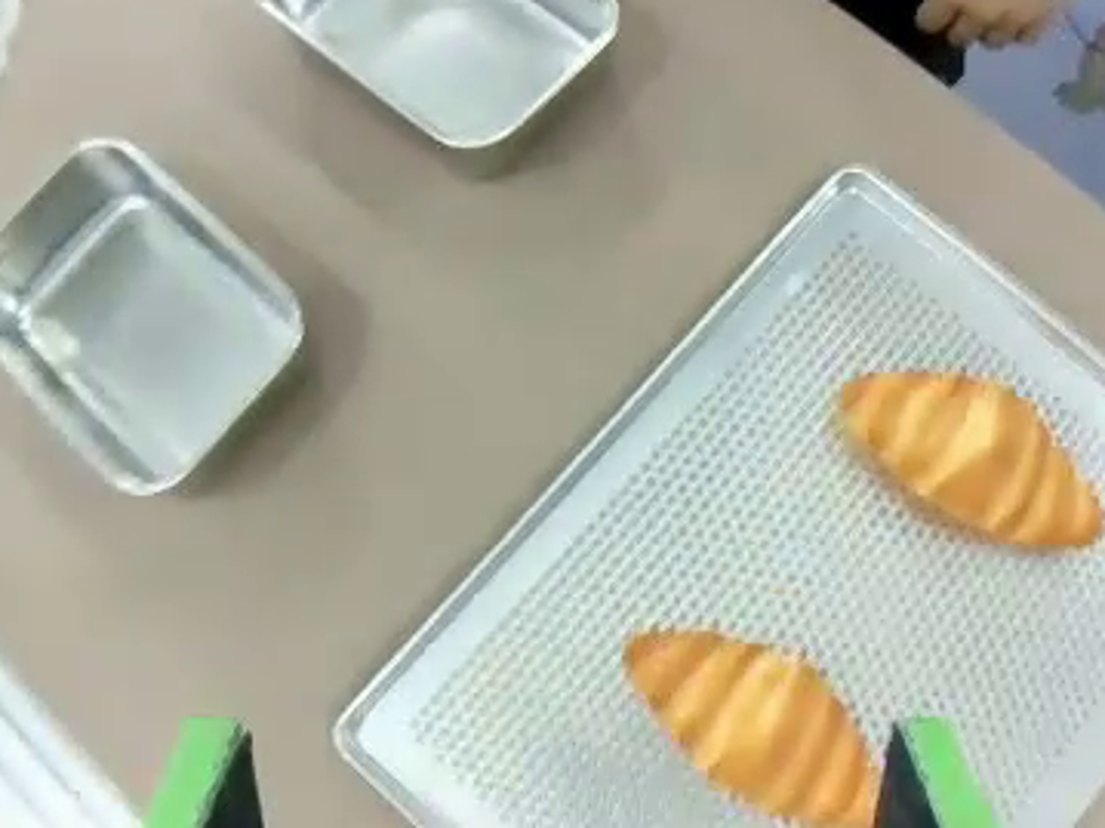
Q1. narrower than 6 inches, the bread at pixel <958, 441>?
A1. Yes

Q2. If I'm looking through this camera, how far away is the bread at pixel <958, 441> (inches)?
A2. About 19.6 inches

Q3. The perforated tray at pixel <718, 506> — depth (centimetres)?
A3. About 54.5 centimetres

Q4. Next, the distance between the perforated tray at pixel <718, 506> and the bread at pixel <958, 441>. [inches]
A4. About 4.8 inches

